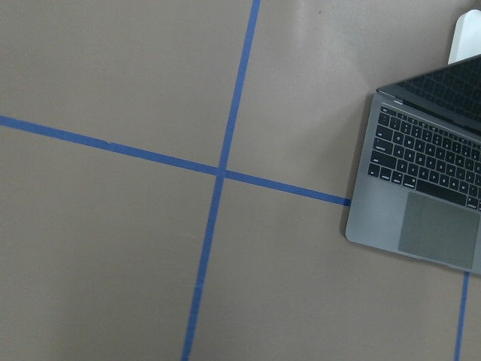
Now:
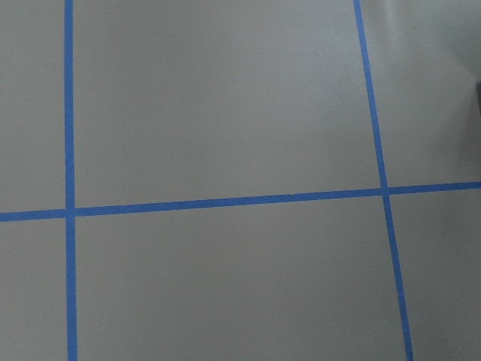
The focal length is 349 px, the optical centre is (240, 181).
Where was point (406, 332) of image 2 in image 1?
[190, 327]
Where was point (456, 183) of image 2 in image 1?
[305, 189]
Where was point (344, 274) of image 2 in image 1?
[140, 246]
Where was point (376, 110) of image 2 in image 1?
[243, 85]
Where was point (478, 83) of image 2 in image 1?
[368, 94]
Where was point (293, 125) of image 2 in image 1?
[138, 70]
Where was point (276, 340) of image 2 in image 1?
[32, 295]
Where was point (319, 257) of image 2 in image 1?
[116, 220]
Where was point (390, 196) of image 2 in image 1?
[225, 179]
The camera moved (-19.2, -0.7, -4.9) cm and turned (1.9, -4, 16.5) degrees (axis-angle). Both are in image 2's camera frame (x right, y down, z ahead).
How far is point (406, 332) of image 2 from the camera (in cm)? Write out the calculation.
Match in image 1: (190, 327)
Lens distortion: small
With the camera's turn undone = (190, 327) rotated by (-1.9, 4, -16.5) degrees = (259, 345)
Disparity in x = 259 - 406 = -147 px
Pixels from centre = 259 - 240 = 19 px
Depth = (focal length × move right - pixels from centre × move ahead) / disparity = (349 × (-19.2) - 19 × (-4.9)) / (-147) = (-6700.8 - (-93.1)) / (-147) = -6607.7 / (-147) = 45.0 cm
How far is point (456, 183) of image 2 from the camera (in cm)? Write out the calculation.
Match in image 1: (305, 189)
Lens distortion: small
With the camera's turn undone = (305, 189) rotated by (-1.9, 4, -16.5) degrees = (332, 178)
Disparity in x = 332 - 456 = -124 px
Pixels from centre = 332 - 240 = 92 px
Depth = (focal length × move right - pixels from centre × move ahead) / disparity = (349 × (-19.2) - 92 × (-4.9)) / (-124) = (-6700.8 - (-450.8)) / (-124) = -6250 / (-124) = 50.4 cm
